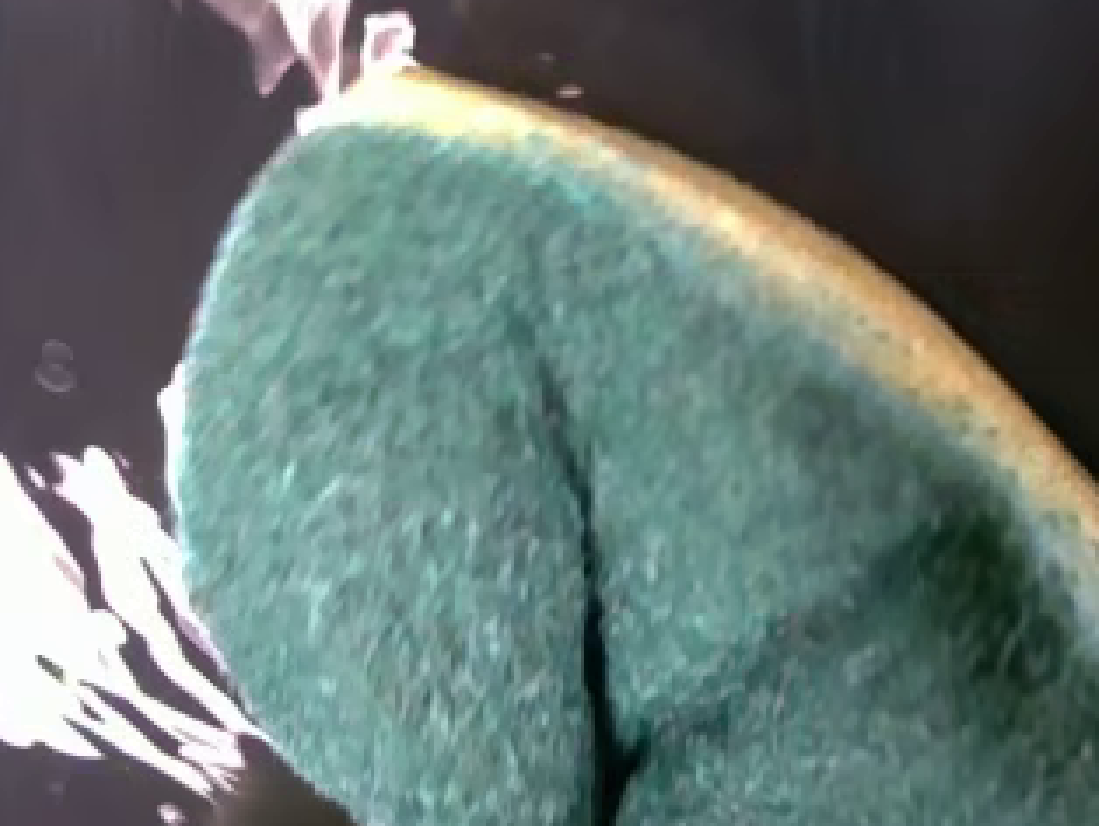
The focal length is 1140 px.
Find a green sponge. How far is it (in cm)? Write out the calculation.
Location: (694, 617)
Opposite edges: (330, 792), (953, 338)
Size in pixels = √((953 - 330)² + (792 - 338)²) = 771 px
Actual size ≈ 5.8 cm
Depth = focal length × actual size / size in pixels = 1140 × 5.8 / 771 = 8.6 cm
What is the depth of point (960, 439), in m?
0.079
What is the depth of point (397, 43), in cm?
8.5
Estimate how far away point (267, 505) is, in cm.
8.5
